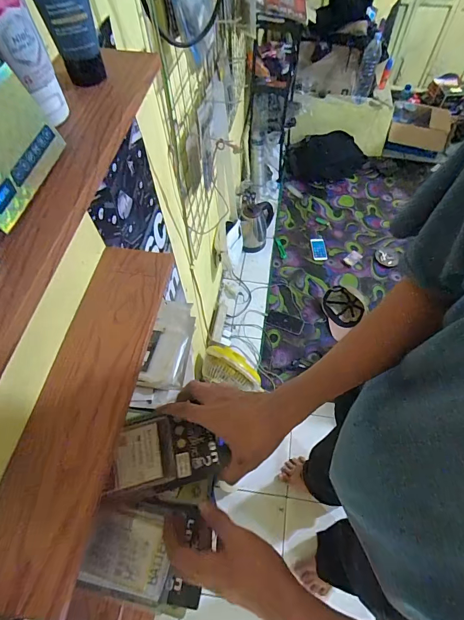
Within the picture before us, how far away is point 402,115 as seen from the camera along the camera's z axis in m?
2.12

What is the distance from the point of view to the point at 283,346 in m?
1.53

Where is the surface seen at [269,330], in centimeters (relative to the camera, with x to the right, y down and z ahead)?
(17.4, 9.4, 157.1)

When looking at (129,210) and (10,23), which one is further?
(129,210)

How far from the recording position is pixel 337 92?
199.3cm

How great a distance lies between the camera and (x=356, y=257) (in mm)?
1741

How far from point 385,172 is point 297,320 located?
1.23 metres

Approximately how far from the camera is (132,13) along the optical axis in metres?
0.49

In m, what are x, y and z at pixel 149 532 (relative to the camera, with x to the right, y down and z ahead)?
(-0.099, 0.270, 0.437)

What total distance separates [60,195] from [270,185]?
6.129ft

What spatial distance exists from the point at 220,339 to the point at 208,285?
0.24 metres

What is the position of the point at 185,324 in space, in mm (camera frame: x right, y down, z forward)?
(-78, 25, 608)

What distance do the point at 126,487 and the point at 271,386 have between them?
1.03 metres

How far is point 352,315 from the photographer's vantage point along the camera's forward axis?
1.57 meters

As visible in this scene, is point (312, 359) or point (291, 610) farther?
point (312, 359)

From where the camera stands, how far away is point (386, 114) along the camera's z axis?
203.7 centimetres

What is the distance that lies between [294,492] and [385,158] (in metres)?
1.99

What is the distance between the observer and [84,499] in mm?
370

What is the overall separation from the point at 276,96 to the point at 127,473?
1.96 metres

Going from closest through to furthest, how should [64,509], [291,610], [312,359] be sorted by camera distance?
[291,610] → [64,509] → [312,359]

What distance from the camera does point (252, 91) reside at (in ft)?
5.62

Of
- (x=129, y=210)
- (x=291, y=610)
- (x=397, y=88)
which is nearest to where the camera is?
(x=291, y=610)

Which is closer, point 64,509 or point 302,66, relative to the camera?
point 64,509
